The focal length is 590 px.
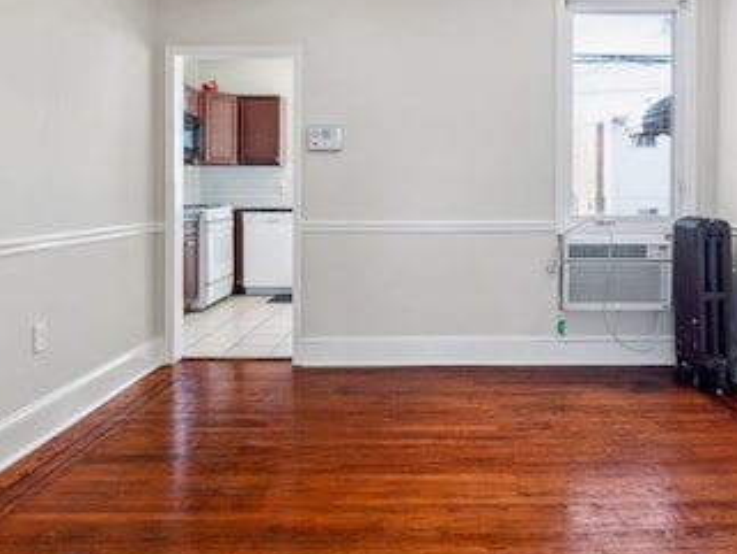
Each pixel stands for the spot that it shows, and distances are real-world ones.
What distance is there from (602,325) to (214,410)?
2.28 meters

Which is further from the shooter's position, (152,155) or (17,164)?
(152,155)

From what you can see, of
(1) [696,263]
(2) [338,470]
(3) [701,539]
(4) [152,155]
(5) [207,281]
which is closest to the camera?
(3) [701,539]

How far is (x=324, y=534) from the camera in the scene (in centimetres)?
203

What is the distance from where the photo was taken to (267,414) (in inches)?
121

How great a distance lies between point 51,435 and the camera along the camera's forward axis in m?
2.90

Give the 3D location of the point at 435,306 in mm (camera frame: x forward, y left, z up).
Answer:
(3681, -437, -164)

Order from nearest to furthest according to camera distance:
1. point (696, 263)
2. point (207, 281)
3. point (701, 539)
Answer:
1. point (701, 539)
2. point (696, 263)
3. point (207, 281)

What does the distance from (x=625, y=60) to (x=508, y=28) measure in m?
0.79

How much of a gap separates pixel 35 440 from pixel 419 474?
1.65 meters

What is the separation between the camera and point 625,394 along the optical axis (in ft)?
10.2

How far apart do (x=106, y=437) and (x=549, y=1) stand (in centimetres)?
330

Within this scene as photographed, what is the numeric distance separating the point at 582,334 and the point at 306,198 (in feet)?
6.25

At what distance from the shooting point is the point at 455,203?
3575 mm

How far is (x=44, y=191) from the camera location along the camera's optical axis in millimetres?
2739

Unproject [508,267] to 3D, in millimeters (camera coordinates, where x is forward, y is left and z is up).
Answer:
(3602, -889, 72)

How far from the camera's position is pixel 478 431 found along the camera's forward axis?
2.75 m

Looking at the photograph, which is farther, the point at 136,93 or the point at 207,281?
the point at 207,281

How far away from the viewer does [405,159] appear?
3.56 metres

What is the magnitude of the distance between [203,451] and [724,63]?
11.5 feet

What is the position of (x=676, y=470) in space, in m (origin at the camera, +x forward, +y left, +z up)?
(2.29, -1.21, -0.74)

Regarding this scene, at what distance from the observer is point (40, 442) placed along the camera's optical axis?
283 cm

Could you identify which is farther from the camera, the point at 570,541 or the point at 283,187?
the point at 283,187
